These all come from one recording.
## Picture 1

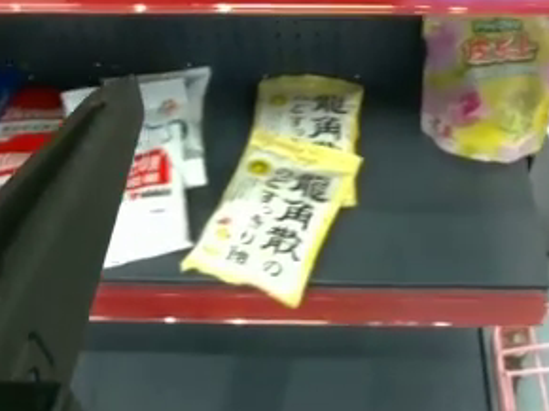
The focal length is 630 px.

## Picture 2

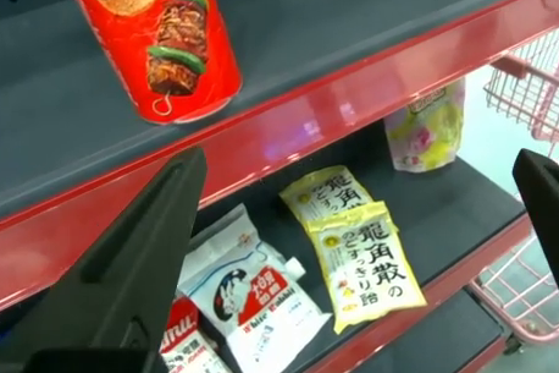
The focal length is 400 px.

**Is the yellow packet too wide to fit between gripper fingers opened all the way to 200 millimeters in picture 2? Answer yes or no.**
No.

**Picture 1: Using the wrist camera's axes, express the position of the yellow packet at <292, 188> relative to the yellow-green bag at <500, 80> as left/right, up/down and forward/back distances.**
Left 229 millimeters, down 119 millimeters, forward 5 millimeters.

